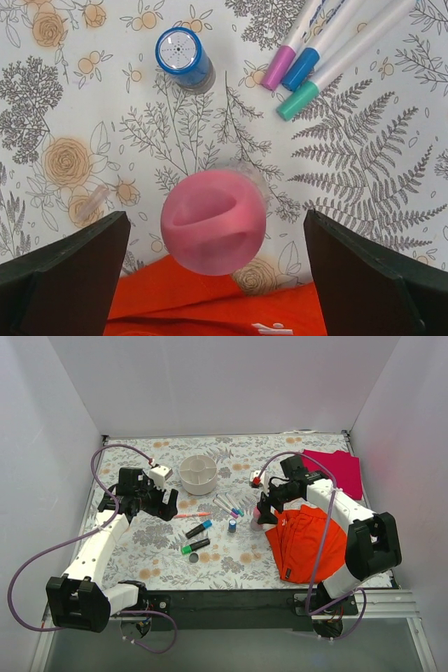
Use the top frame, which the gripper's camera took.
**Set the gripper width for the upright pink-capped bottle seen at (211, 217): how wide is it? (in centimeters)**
Approximately 4.0 centimeters

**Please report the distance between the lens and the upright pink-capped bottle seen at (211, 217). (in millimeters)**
Approximately 124 millimeters

